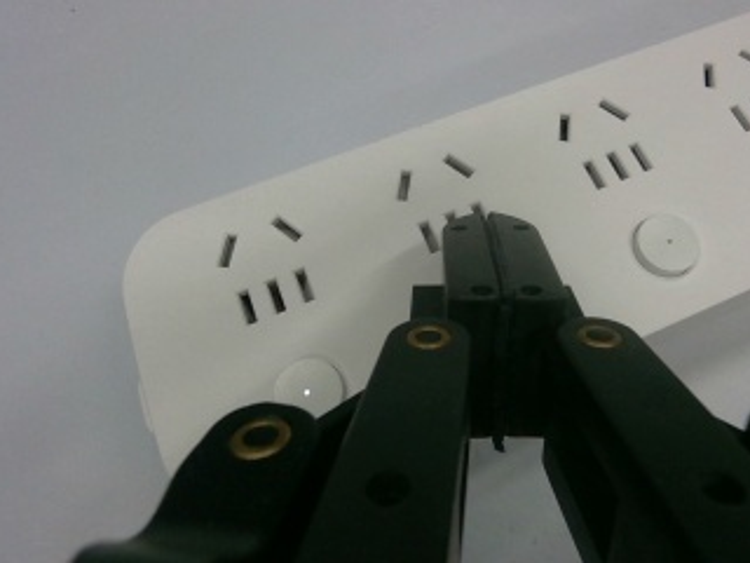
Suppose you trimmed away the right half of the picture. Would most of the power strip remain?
no

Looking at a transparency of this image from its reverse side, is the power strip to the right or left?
left

